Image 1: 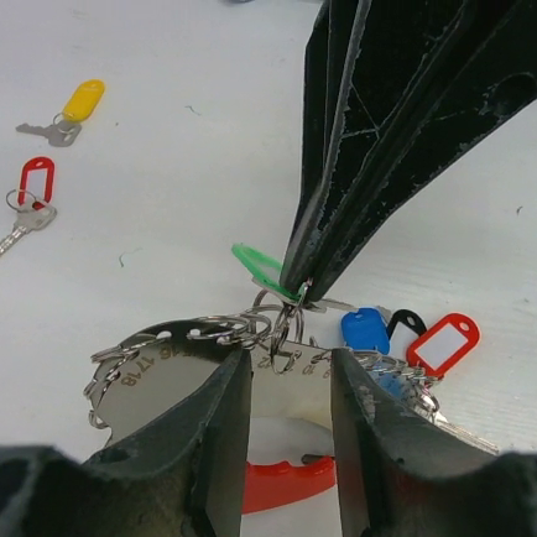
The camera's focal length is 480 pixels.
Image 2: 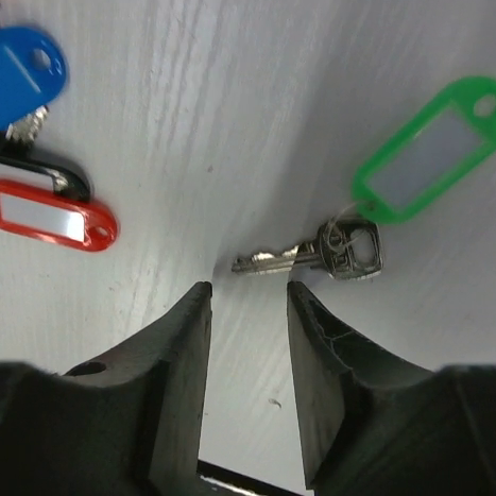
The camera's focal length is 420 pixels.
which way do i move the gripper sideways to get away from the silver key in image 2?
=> left
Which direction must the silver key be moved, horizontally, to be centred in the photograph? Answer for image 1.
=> right
